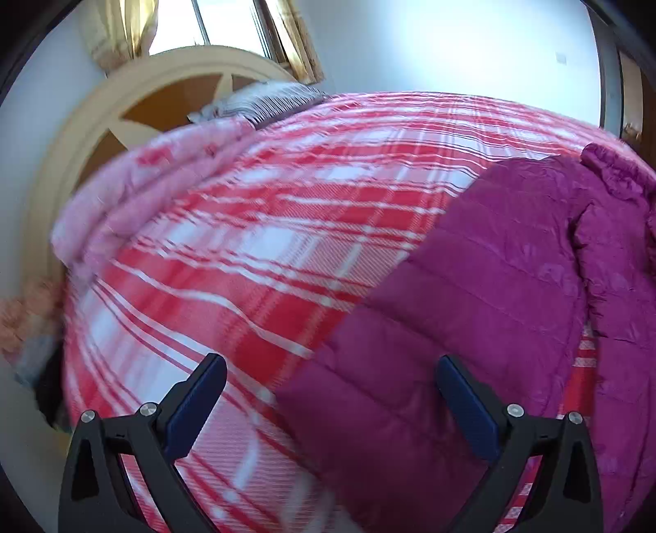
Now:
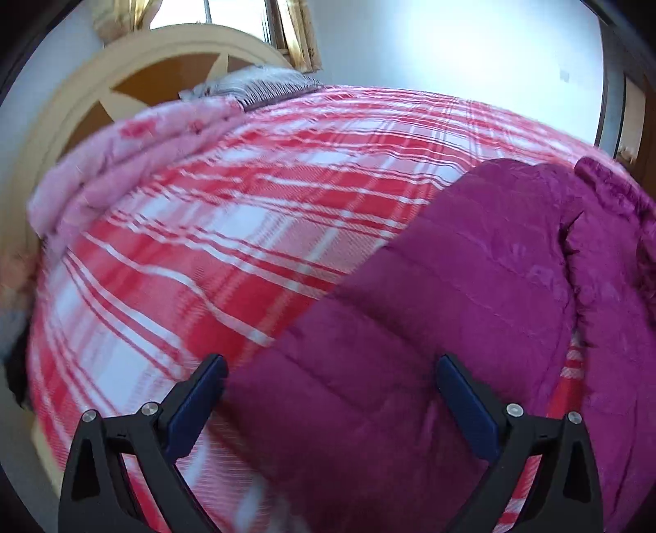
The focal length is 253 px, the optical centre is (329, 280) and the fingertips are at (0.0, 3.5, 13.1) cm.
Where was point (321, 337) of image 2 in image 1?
[354, 346]
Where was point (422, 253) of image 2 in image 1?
[438, 263]
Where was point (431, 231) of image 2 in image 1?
[446, 240]
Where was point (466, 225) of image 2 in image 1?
[476, 230]
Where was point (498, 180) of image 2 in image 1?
[506, 181]
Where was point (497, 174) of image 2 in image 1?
[505, 176]
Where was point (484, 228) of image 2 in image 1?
[494, 232]
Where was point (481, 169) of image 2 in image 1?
[490, 172]
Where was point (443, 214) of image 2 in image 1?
[456, 222]
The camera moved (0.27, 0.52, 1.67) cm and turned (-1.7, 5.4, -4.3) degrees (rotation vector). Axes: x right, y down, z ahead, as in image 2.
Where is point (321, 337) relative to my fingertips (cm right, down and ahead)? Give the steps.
Same point in image 1: (354, 346)
Lens distortion: small
With the camera's turn undone = (354, 346) rotated by (1.7, -5.4, 4.3) degrees = (325, 339)
Parallax in x = 325 - 321 = 4 px, too small to triangulate
Depth ~ 11.7 cm
Right of the camera = (x - centre x) * depth / focal length = (321 - 329) * 11.7 / 253 = -0.4 cm
Down from the camera = (y - centre y) * depth / focal length = (337 - 280) * 11.7 / 253 = 2.6 cm
Offset = (right, down, depth) - fingertips = (-0.4, 2.6, 11.7) - (0.0, 3.5, 13.1) = (-0.4, -0.9, -1.4) cm
Between the fingers? maybe
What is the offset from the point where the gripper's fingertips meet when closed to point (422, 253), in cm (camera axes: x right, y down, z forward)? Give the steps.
Same point in image 1: (438, 263)
Lens distortion: too large to triangulate
Depth ~ 14.1 cm
Right of the camera ~ 5.4 cm
Down from the camera ~ -1.6 cm
Offset = (right, down, depth) - fingertips = (5.4, -1.6, 14.1) - (0.0, 3.5, 13.1) = (5.4, -5.1, 1.0) cm
Between the fingers? no
